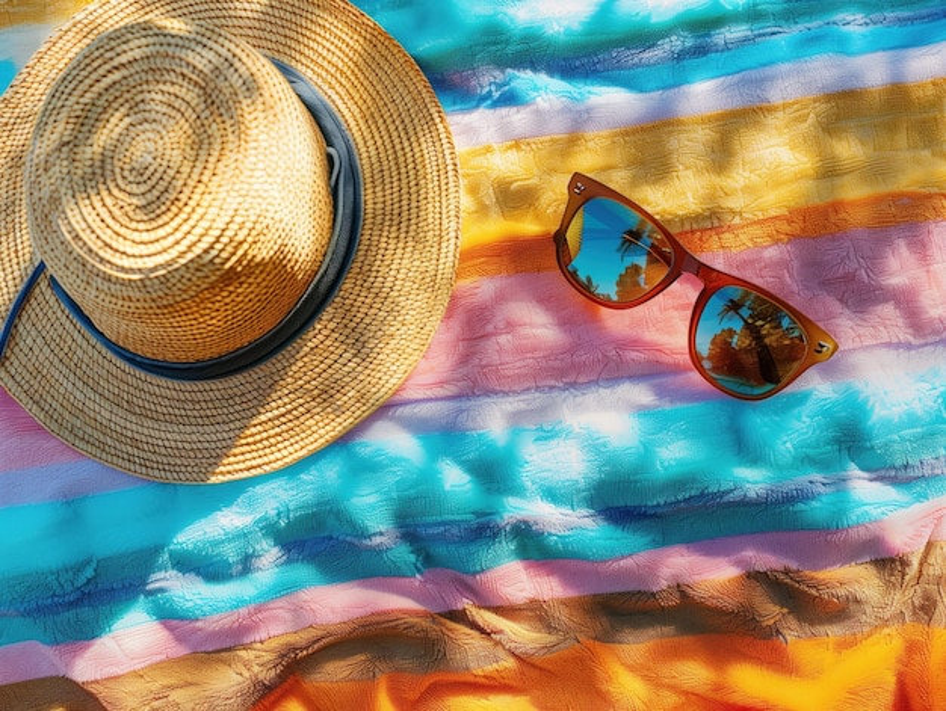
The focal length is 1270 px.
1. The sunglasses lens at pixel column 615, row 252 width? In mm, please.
50 mm, roughly.
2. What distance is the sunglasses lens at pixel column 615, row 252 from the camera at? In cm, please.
Close to 60.5 cm.
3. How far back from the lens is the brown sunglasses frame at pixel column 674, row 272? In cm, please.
Its depth is about 59.6 cm.
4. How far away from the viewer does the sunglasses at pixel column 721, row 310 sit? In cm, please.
The camera is 59.3 cm from the sunglasses at pixel column 721, row 310.
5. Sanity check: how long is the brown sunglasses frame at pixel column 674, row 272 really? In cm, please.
Roughly 13.6 cm.
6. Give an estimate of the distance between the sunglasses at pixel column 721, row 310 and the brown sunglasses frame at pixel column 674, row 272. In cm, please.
It's about 2.8 cm.
